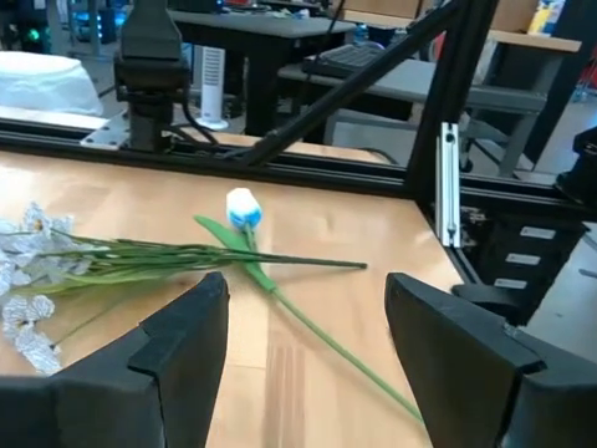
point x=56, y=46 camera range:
403.6 centimetres
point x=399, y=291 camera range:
9.8 centimetres
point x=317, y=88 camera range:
90.9 centimetres
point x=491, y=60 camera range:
256.2 centimetres
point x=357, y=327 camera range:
32.1 centimetres
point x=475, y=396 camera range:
7.0 centimetres
